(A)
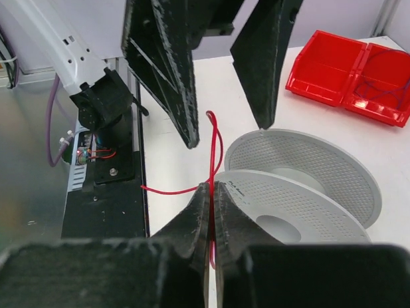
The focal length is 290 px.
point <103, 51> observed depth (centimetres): 75.9
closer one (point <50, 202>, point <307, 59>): point <50, 202>
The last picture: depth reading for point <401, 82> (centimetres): 61.6
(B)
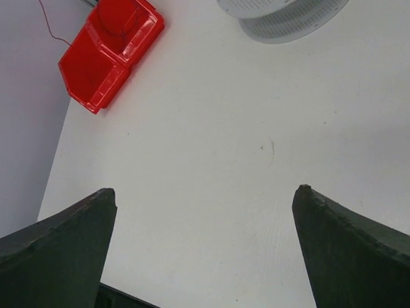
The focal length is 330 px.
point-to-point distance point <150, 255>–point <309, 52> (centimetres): 37.3
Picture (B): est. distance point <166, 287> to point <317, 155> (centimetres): 28.0
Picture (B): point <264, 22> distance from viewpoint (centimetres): 48.6
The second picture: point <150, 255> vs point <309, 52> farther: point <150, 255>
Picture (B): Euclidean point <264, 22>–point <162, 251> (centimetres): 37.6
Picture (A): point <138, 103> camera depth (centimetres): 61.6
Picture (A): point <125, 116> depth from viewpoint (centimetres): 60.8
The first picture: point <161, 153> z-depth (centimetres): 54.8
